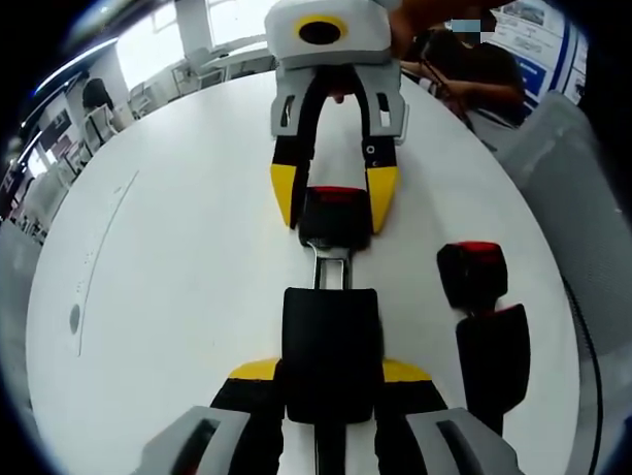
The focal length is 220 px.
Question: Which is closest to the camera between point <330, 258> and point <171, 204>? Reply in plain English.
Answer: Point <330, 258>, I think.

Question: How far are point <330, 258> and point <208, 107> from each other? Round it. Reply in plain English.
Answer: It comes to 45cm.

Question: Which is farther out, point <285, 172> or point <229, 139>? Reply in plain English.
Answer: Point <229, 139> lies farther out.

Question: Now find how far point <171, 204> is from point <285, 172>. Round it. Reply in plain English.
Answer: Somewhere around 15cm.

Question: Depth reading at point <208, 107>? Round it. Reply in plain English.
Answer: Roughly 37cm.

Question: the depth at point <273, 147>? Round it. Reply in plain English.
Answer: It's about 24cm away.

